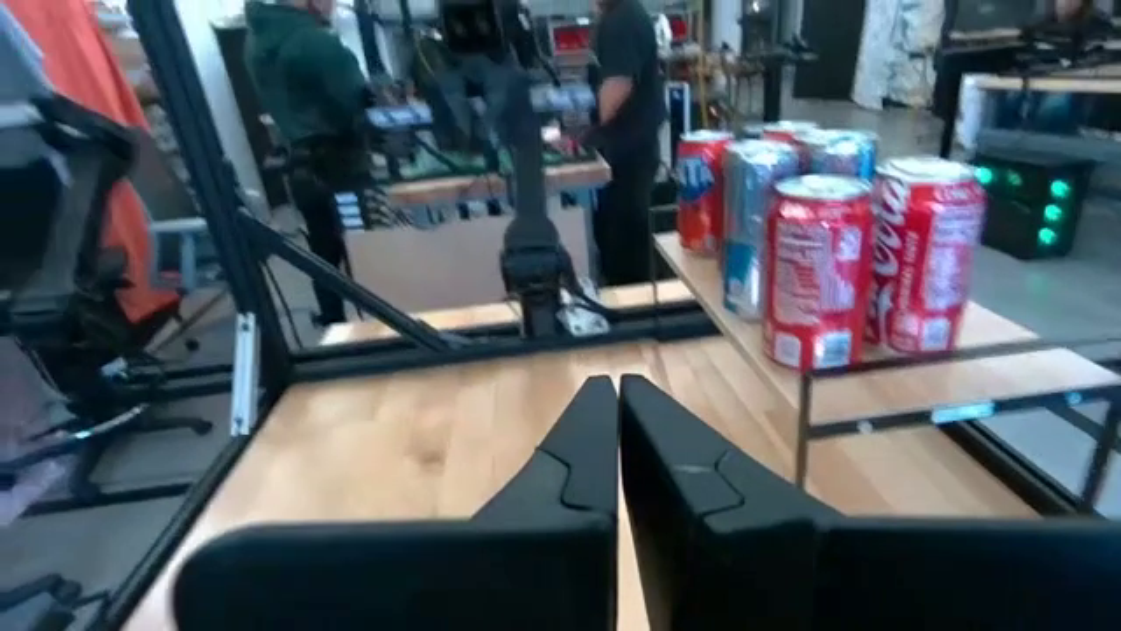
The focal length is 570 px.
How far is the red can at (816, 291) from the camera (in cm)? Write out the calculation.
Actual size: about 12.2 cm
Edges: (812, 367), (823, 175)
Size in pixels = sqrt((823 - 812)^2 + (367 - 175)^2) = 192 px
Depth = focal length * actual size / size in pixels = 570 * 12.2 / 192 = 36.2 cm
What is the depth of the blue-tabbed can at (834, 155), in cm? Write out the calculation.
Actual size: about 4.7 cm
Edges: (808, 155), (876, 155)
Size in pixels = 876 - 808 = 68 px
Depth = focal length * actual size / size in pixels = 570 * 4.7 / 68 = 39.4 cm
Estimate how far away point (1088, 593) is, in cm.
3.6
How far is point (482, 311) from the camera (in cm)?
91.4
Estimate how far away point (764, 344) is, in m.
0.396
